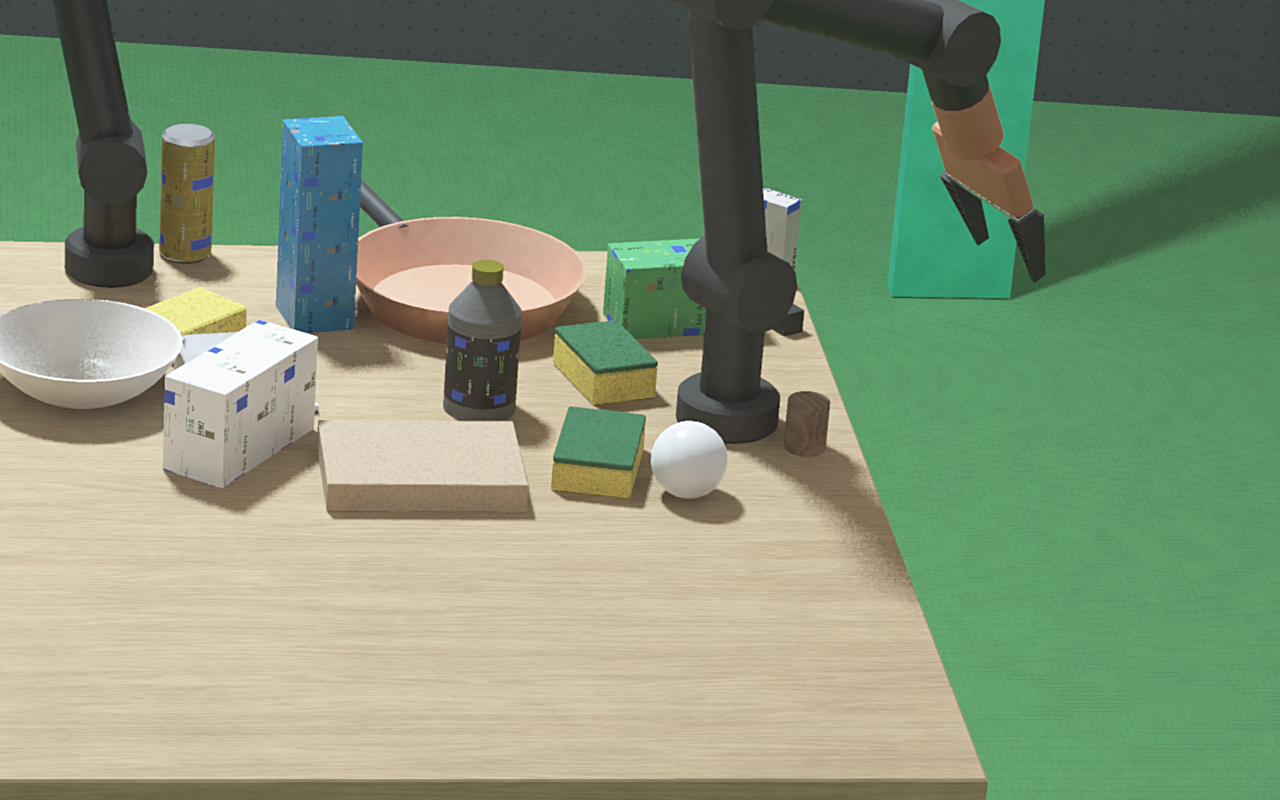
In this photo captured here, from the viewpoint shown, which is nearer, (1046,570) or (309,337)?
(309,337)

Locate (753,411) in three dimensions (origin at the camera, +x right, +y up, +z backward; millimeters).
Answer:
(107, -11, -4129)

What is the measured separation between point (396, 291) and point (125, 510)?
557mm

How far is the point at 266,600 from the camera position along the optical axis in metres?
3.789

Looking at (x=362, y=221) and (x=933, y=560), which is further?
(x=362, y=221)

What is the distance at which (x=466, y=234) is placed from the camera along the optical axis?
447.0cm

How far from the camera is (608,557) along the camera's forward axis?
3909 mm

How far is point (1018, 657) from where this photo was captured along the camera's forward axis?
18.784ft

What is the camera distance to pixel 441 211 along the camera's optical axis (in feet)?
22.784

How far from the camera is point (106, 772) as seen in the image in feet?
11.503

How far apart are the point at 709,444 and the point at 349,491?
1.084ft

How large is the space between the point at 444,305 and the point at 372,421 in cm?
33.4

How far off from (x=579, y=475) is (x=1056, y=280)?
9.696 feet

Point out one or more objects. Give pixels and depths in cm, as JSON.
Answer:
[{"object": "bowl", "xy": [85, 351], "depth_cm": 419.5}, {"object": "can", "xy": [186, 193], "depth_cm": 439.3}]

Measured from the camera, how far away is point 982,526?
6.066 meters

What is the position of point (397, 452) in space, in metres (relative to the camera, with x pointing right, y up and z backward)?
(-0.221, -0.048, -4.007)

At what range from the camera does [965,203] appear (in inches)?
171.32

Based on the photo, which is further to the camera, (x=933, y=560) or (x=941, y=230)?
(x=941, y=230)
